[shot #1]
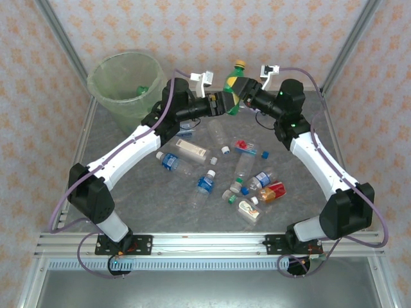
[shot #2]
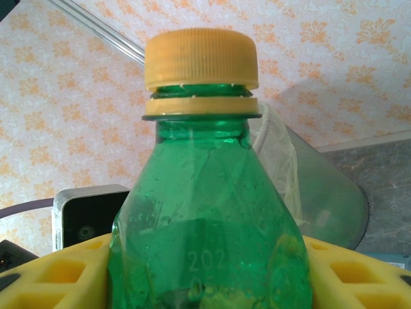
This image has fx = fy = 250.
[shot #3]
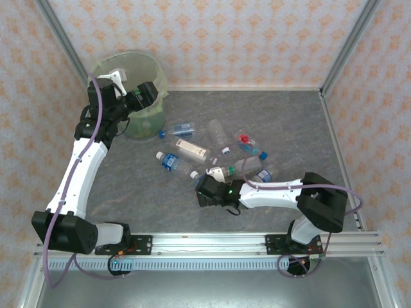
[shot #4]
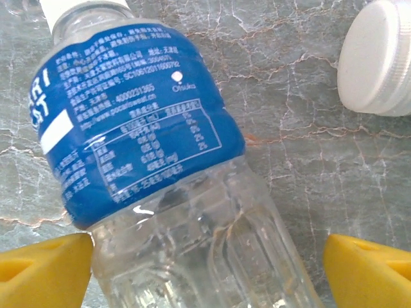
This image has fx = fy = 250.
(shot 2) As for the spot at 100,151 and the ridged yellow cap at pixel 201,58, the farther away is the spot at 100,151.
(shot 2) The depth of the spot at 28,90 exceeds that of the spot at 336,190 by 22.1 cm.
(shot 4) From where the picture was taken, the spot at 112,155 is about 6.7 cm away.
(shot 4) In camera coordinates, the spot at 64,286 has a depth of 7.6 cm.
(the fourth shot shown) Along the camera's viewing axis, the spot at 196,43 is 12.7 cm out.
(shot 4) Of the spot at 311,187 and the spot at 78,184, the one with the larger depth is the spot at 311,187.
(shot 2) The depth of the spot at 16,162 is 65.0 cm.
